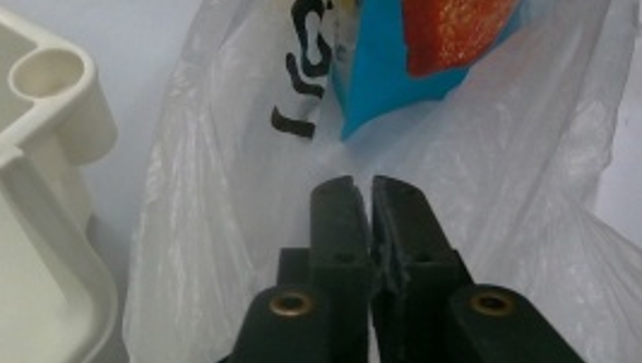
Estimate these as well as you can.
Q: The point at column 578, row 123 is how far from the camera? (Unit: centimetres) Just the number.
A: 22.2
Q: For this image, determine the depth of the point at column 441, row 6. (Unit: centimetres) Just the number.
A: 17.0
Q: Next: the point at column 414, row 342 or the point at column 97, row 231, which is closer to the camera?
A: point at column 414, row 342
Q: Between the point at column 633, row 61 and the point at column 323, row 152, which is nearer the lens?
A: point at column 323, row 152
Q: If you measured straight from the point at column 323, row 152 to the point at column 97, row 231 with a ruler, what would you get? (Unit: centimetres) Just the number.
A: 8.7
